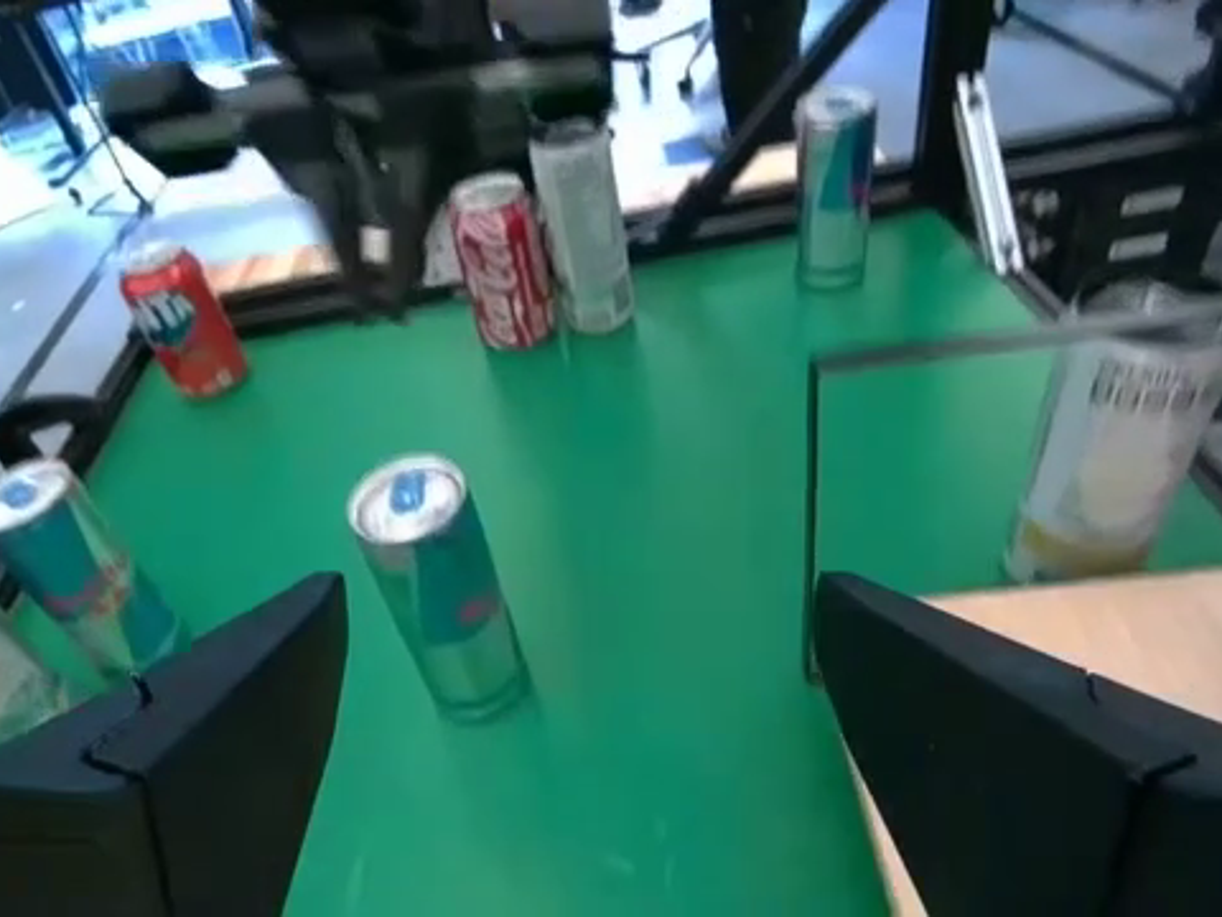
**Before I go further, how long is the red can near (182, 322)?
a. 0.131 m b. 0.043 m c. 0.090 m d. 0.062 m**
a

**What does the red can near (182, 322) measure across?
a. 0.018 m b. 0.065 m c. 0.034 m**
b

